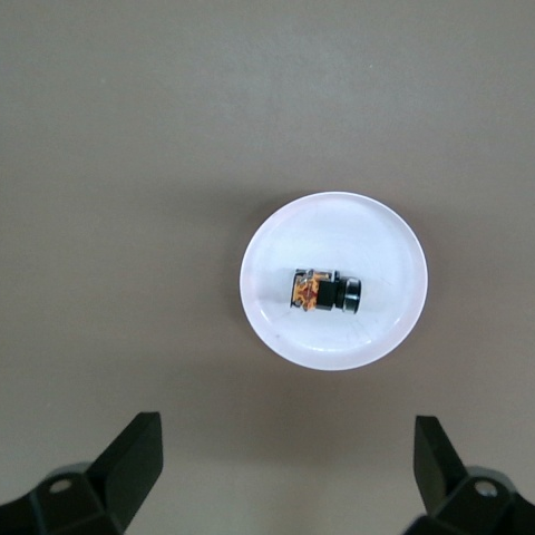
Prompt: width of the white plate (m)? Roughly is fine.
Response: 0.18 m

